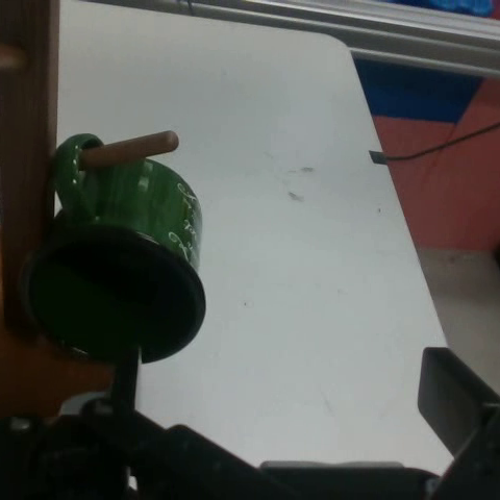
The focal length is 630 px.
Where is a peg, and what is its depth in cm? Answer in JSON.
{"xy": [133, 148], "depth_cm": 28.0}
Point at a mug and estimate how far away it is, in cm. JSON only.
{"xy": [125, 281], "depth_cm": 33.7}
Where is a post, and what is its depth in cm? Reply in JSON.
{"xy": [25, 157], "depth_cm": 27.5}
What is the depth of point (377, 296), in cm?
46.4
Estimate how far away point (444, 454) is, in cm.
38.8
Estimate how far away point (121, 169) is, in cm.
31.4
